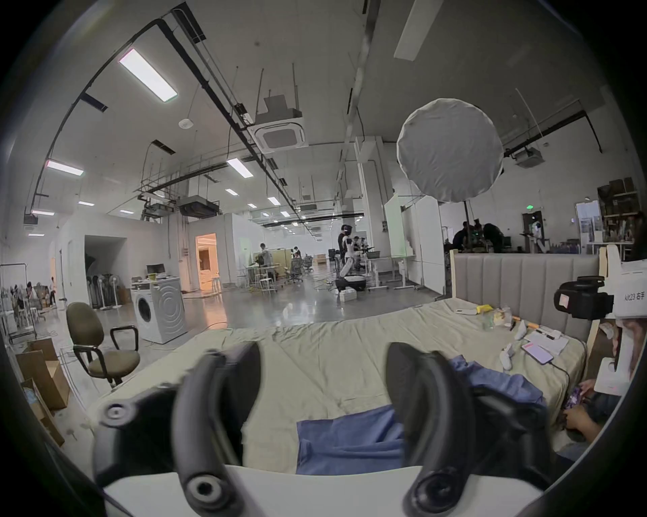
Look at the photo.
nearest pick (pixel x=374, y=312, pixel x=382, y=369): Pixel x=382, y=369
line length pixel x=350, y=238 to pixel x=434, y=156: 330 centimetres
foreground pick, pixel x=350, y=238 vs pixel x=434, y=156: Pixel x=434, y=156
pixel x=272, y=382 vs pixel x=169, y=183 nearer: Pixel x=272, y=382
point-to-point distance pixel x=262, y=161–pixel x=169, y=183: 314 centimetres
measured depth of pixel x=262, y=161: 468 centimetres
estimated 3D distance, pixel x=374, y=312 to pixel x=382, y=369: 224 centimetres
